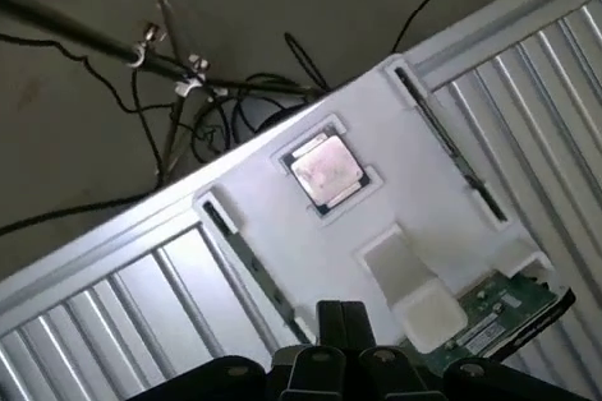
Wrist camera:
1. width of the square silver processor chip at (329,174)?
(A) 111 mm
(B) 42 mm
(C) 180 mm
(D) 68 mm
B
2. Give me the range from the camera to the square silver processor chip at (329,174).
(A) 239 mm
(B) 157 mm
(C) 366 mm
C
